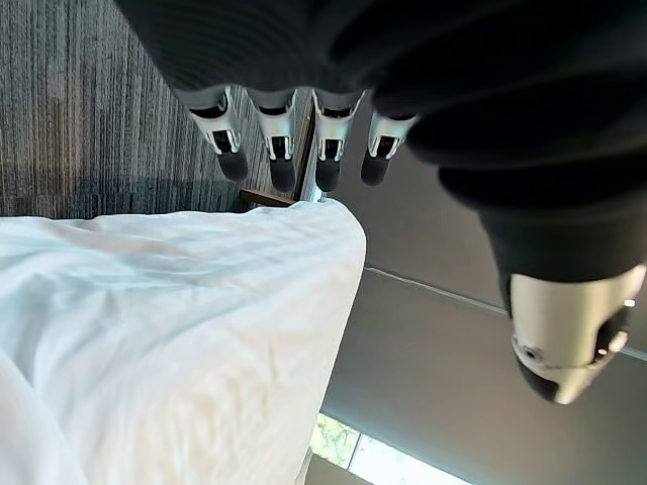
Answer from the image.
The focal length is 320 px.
Which has the lower depth value, the spot at x=168, y=259 or the spot at x=451, y=428? Reply in plain English.
Out of the spot at x=168, y=259 and the spot at x=451, y=428, closest to the camera is the spot at x=168, y=259.
How far from the camera would you say the spot at x=153, y=266 is? I need it in cm. Reply in plain English.
The camera sees the spot at x=153, y=266 at a depth of 32.2 cm.
How far is the spot at x=120, y=40 located from the spot at x=438, y=107? I need it in cm. Reply in plain English.
Going straight from the spot at x=120, y=40 to the spot at x=438, y=107 covers 73.2 cm.
Distance of the spot at x=438, y=107 from the lens? I need it in cm. Reply in plain English.
From the lens, the spot at x=438, y=107 is about 6.3 cm away.
Can you tell how far the spot at x=120, y=40 is from the camera? I need it in cm. Reply in plain English.
The distance between the camera and the spot at x=120, y=40 comes out to 56.3 cm.
